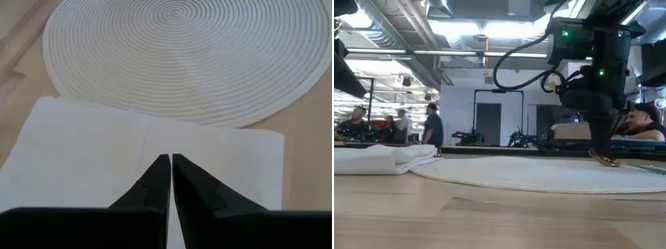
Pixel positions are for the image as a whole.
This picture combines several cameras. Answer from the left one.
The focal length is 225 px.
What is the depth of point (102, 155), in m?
0.215
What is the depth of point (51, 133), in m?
0.237
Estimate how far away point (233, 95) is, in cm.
23.2
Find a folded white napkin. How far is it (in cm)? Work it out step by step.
Position in the image: (93, 159)
Opposite edges: (7, 158), (284, 149)
Apparent size = sqrt((284 - 7)^2 + (158 - 149)^2) = 277 px
Physical size: about 26.8 cm
Distance = focal length * physical size / apparent size = 225 * 26.8 / 277 = 21.8 cm
